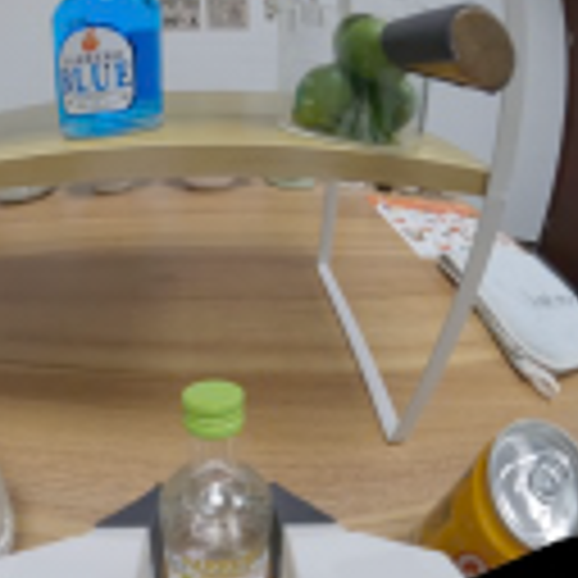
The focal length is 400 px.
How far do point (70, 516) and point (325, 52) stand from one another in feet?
0.730

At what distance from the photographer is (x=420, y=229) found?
0.495 metres

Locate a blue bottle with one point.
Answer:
(106, 25)

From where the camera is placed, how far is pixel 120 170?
4.29 inches

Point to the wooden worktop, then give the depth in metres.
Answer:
(152, 320), 0.285 metres

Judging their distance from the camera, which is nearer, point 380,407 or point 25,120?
point 25,120

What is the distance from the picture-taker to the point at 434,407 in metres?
0.244

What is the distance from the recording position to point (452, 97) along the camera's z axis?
6.224 ft

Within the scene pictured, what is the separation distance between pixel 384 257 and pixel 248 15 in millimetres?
1665

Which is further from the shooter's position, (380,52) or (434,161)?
(434,161)

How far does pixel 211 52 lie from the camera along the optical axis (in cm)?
158.2

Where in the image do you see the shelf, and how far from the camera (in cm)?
[184, 138], 11.6 cm

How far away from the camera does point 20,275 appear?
0.316m

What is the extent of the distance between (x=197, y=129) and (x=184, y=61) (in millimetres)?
1807

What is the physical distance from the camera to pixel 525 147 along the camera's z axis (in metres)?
2.129

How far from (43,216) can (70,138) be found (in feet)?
1.320

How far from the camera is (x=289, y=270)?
0.370 meters

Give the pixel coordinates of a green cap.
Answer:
(211,411)

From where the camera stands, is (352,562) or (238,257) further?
(238,257)

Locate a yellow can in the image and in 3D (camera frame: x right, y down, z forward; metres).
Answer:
[507,498], at (0.067, 0.058, 0.089)

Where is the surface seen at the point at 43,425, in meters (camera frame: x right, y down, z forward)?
(-0.139, 0.081, 0.189)

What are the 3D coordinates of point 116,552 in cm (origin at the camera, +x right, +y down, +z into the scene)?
(-3.9, 6.5, 7.5)
